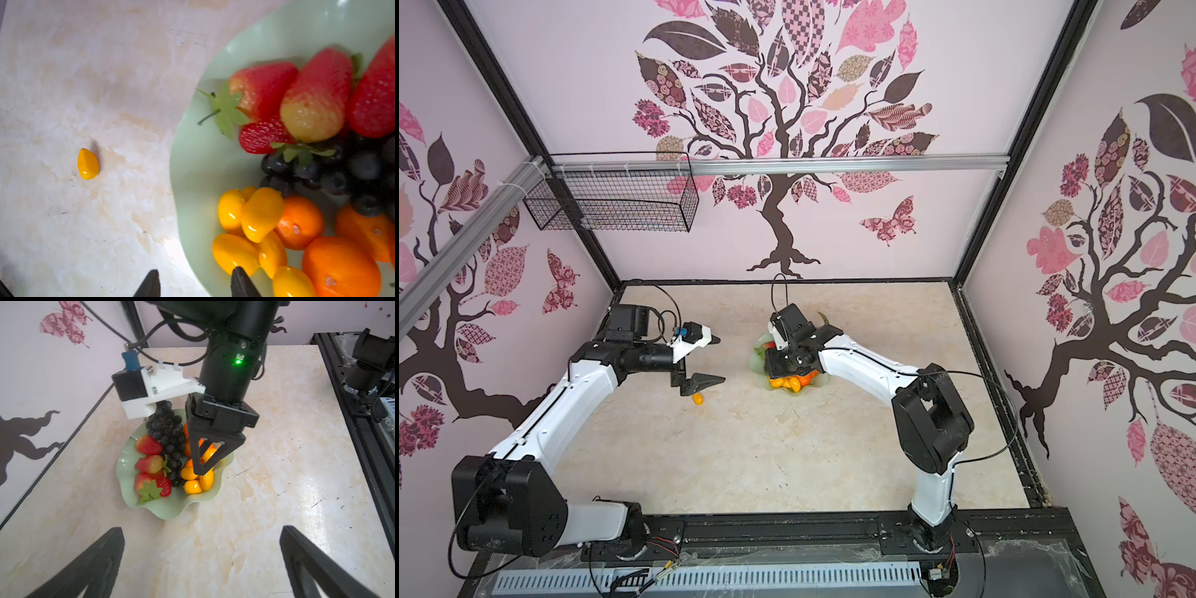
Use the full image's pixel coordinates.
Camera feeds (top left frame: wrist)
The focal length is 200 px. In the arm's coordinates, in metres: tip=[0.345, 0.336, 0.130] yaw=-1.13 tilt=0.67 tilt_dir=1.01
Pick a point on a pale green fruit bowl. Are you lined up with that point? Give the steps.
Pale green fruit bowl: pixel (196, 169)
Where the gripper would land if it went straight down: (223, 245)
Gap right in the image ≈ -0.025 m
Gap up in the image ≈ 0.054 m
Image right, in the arm's axes = (cos(yaw), sin(yaw)) = (cos(-1.13), sin(-1.13)) = (0.427, -0.904)
Image up, in the arm's axes = (-sin(yaw), cos(yaw)) = (0.904, 0.427)
Move = gap right × image right + gap up × image up = -0.025 × (0.427, -0.904) + 0.054 × (0.904, 0.427) = (0.038, 0.046) m
Target = tip + move = (0.345, 0.336) + (0.038, 0.046) = (0.383, 0.382) m
Distance to move = √(0.038² + 0.046²) = 0.060 m
Lined up (within 0.02 m)? 0.060 ≥ 0.02, so no
